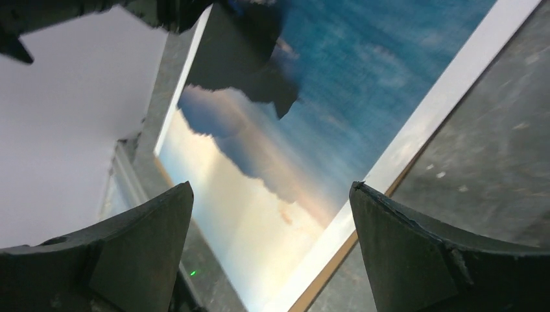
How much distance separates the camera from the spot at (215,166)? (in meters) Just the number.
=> 0.326
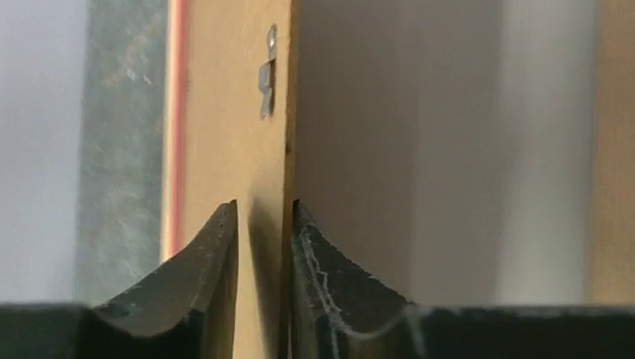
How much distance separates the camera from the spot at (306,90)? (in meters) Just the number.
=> 0.299
